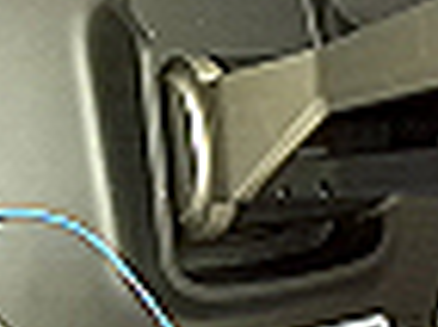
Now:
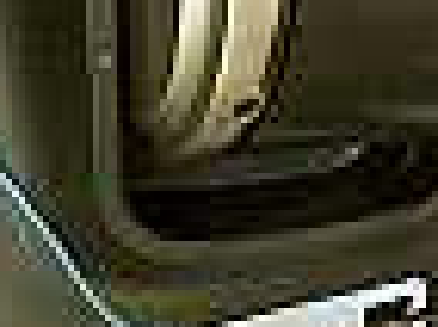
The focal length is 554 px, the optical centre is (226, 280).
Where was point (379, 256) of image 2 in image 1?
[346, 297]
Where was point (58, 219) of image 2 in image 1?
[140, 281]
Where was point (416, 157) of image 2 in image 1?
[361, 234]
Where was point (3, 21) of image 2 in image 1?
[109, 181]
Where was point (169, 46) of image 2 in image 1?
[193, 180]
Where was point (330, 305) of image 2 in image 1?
out of view
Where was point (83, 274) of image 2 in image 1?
[156, 313]
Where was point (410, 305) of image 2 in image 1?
out of view
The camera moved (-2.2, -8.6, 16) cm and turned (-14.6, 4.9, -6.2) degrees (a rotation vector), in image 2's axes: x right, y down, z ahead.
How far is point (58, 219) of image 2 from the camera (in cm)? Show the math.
Match in image 1: (140, 281)
Lens distortion: small
With the camera's turn undone = (140, 281) rotated by (14.6, -4.9, 6.2) degrees = (95, 123)
Parallax in y = 123 − 219 = -96 px
Pixels from centre = 123 − 280 = -157 px
Depth = (focal length × move down − pixels from centre × move ahead) / parallax = (554 × (-8.6) − (-157) × 16) / (-96) = (-4764.4 − (-2512)) / (-96) = -2252.4 / (-96) = 23.5 cm
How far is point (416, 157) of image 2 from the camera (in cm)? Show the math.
Match in image 1: (361, 234)
Lens distortion: small
With the camera's turn undone = (361, 234) rotated by (14.6, -4.9, 6.2) degrees = (329, 101)
Parallax in x = 329 − 416 = -87 px
Pixels from centre = 329 − 226 = 103 px
Depth = (focal length × move right − pixels from centre × move ahead) / parallax = (554 × (-2.2) − 103 × 16) / (-87) = (-1218.8 − 1648) / (-87) = -2866.8 / (-87) = 33.0 cm
